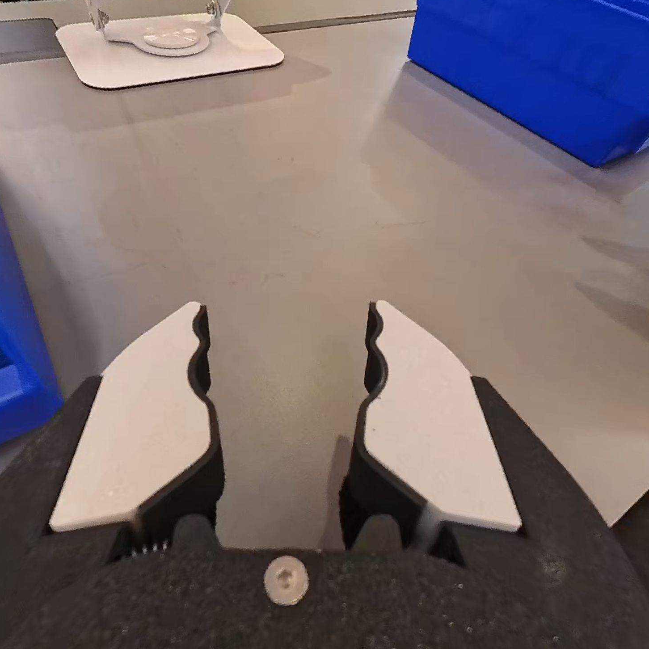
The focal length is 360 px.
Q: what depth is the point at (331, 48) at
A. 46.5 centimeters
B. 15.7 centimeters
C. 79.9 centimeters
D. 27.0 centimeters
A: A
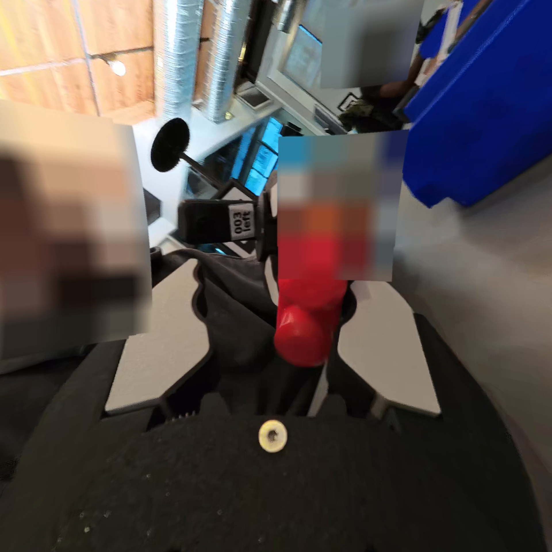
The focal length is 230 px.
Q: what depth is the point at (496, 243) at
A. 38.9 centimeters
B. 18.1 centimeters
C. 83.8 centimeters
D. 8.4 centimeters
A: B
